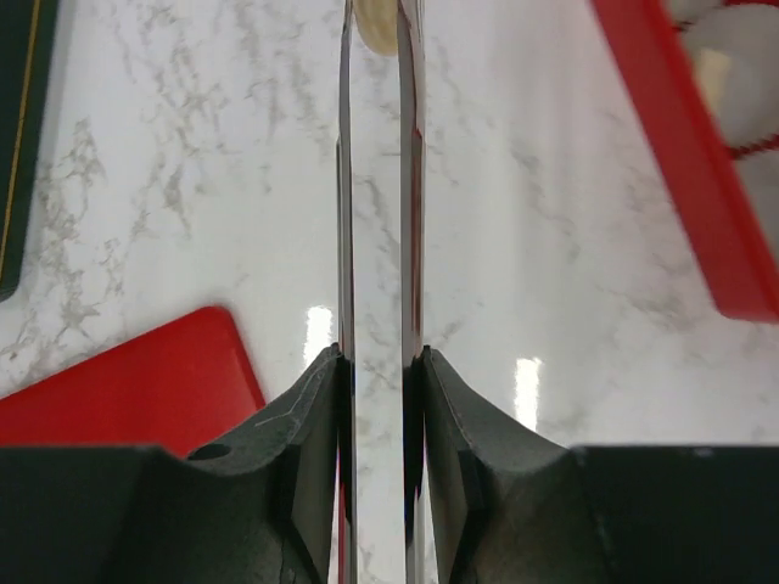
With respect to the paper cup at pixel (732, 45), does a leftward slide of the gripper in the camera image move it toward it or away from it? away from it
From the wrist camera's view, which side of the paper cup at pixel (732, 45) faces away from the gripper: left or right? right
